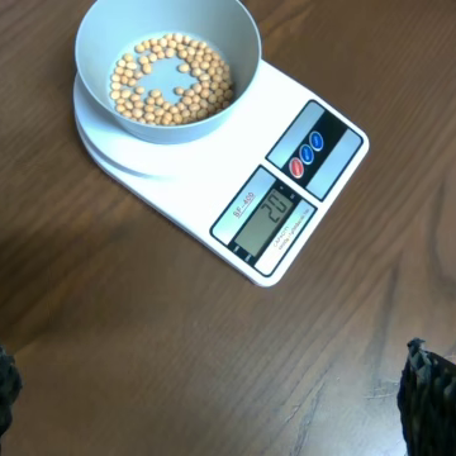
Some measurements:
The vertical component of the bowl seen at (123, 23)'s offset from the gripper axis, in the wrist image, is 7 centimeters up.
